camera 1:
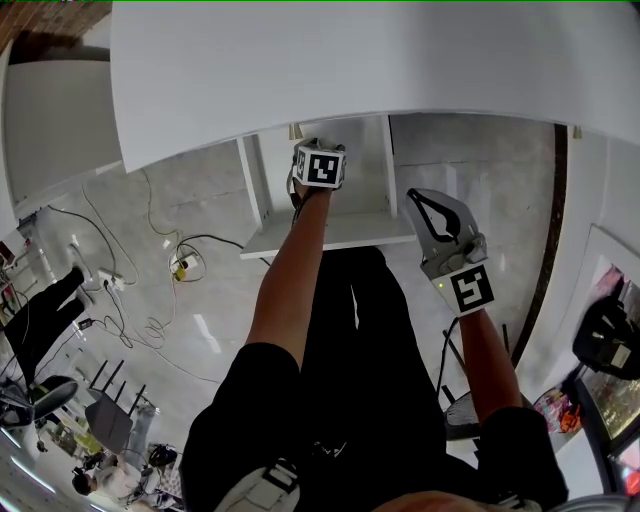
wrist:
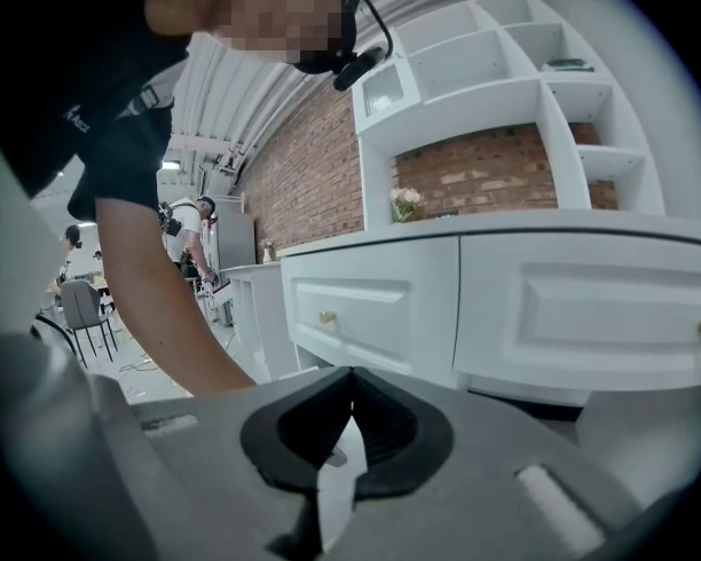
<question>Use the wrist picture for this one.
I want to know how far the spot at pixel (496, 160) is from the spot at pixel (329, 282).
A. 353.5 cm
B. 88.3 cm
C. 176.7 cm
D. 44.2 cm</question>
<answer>B.</answer>
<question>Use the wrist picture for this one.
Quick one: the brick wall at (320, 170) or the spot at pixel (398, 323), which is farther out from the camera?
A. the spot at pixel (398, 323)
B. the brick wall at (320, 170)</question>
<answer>B.</answer>
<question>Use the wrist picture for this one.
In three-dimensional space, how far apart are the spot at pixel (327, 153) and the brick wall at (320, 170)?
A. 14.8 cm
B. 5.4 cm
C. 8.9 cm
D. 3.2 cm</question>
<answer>A.</answer>
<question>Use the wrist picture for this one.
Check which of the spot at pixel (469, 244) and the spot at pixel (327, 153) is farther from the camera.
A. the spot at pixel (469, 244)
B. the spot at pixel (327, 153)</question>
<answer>B.</answer>
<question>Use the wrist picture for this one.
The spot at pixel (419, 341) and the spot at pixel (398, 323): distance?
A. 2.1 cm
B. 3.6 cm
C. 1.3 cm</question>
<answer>B.</answer>
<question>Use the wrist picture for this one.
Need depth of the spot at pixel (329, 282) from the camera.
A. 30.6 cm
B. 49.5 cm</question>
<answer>A.</answer>
